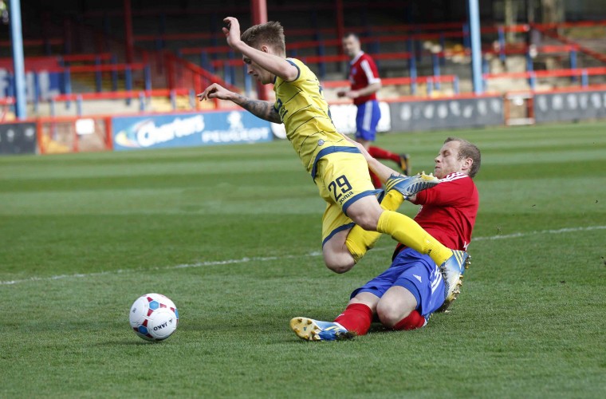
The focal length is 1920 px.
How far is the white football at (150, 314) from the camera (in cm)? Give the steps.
Opposite edges: (128, 317), (178, 317)
Actual size ≈ 25.2 cm
Size in the image = 178 - 128 = 50 px
Distance = focal length * actual size / size in the image = 1920 * 25.2 / 50 = 967.7 cm
